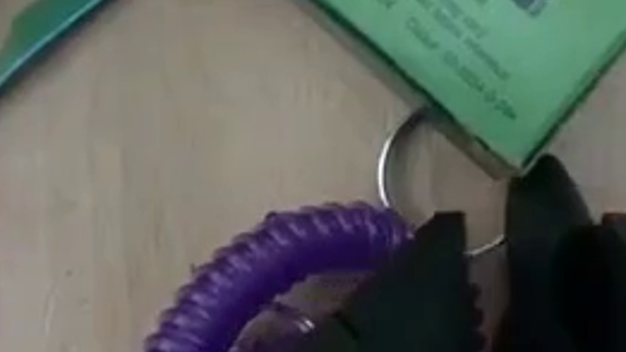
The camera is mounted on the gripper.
How much distance separates the camera from the point at (360, 312)? Round it. Spell it out.
Three inches.
What depth does the camera see the point at (524, 20) at? Round it. Spell it out.
Four inches.
The point at (332, 104) closer than 3 inches to the lens?
No.
What's the depth to the point at (564, 53)? Round it. Spell it out.
Four inches.
